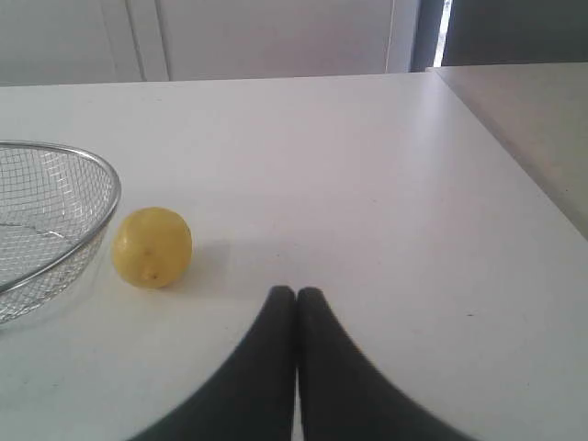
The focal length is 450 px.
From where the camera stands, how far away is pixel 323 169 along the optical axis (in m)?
0.492

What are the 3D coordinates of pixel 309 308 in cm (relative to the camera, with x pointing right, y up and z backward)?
(0.4, -2.4, -10.3)

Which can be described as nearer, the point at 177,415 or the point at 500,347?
the point at 177,415

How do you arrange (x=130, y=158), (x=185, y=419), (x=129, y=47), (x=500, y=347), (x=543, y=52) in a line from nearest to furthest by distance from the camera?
1. (x=185, y=419)
2. (x=500, y=347)
3. (x=130, y=158)
4. (x=543, y=52)
5. (x=129, y=47)

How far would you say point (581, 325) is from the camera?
1.027ft

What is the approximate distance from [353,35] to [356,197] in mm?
803

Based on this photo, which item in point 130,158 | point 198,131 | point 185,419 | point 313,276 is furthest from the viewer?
point 198,131

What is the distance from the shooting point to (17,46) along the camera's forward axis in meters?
1.087

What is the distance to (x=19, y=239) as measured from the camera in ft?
1.309

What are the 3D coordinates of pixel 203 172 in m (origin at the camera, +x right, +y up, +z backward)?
(-0.096, 0.031, -0.491)

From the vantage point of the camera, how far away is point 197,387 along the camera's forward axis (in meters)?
0.281

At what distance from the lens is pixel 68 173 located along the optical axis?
0.399 m

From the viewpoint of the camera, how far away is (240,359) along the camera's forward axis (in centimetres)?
8.1

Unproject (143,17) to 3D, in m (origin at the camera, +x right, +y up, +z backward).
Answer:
(-0.350, 0.432, -1.076)

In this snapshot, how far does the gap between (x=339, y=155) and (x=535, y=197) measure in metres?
0.201

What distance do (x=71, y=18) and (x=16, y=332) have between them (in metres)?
0.961

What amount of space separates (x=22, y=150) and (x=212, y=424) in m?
0.424

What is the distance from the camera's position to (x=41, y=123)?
23.54 inches

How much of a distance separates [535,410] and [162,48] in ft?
3.575

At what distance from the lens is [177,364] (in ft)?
0.968

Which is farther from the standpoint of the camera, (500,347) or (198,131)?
(198,131)

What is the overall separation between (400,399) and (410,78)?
69.7cm
